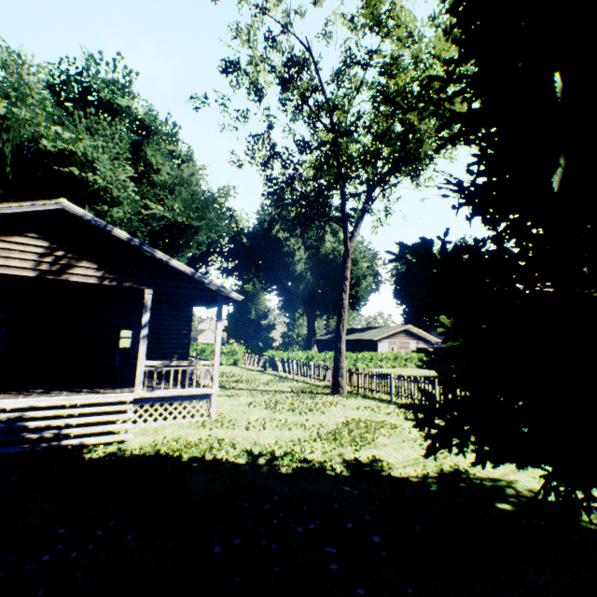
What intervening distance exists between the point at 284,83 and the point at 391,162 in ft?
28.0

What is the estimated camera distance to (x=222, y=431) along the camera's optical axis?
31.0 ft

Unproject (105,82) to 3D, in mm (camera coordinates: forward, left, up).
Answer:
(27094, 17484, 19601)

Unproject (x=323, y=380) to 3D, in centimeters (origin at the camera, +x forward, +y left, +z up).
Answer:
(2083, -172, -570)

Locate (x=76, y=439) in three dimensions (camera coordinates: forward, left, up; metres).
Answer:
(7.76, 5.78, -3.67)

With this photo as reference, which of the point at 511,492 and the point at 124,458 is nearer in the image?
the point at 511,492

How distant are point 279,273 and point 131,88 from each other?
25.2m

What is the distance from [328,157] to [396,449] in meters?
11.2

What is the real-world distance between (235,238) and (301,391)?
3209 cm

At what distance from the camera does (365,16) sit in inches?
501

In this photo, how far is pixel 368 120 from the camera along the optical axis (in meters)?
19.0

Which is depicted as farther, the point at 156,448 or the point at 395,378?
the point at 395,378

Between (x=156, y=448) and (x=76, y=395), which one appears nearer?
(x=156, y=448)

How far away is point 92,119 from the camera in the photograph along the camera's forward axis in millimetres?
20672

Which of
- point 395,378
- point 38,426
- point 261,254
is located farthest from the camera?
point 261,254

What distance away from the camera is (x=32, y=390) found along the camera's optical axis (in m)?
9.97

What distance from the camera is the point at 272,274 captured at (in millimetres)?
42375

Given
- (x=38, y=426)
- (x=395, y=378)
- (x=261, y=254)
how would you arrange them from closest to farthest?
(x=38, y=426)
(x=395, y=378)
(x=261, y=254)

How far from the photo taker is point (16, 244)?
8.45 metres

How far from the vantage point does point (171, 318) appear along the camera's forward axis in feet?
49.4

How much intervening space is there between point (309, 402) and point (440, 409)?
1121 centimetres

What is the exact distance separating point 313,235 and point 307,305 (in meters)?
12.3

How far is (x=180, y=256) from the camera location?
105 ft
